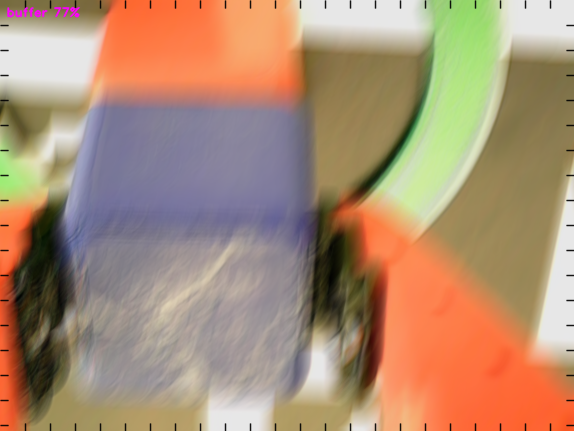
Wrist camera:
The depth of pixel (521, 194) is 18.2 cm.
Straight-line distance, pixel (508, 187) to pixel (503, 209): 0.8 cm.
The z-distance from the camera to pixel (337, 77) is 16.9 cm.
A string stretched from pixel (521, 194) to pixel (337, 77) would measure 6.8 cm.
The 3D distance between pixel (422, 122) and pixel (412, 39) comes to 2.4 cm.
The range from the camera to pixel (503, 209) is 18.4 cm.
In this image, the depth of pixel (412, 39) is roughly 16.6 cm.
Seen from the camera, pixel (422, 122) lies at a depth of 17.3 cm.
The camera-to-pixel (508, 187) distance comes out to 18.1 cm.
